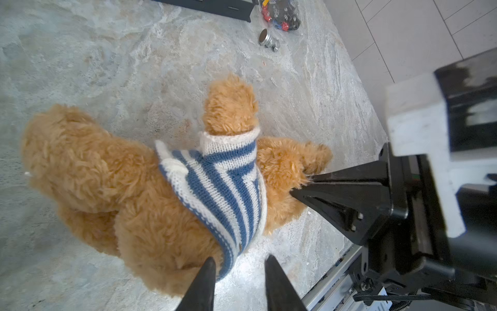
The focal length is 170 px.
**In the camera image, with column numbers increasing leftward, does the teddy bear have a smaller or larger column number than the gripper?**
larger

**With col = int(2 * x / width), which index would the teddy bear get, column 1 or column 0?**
column 0

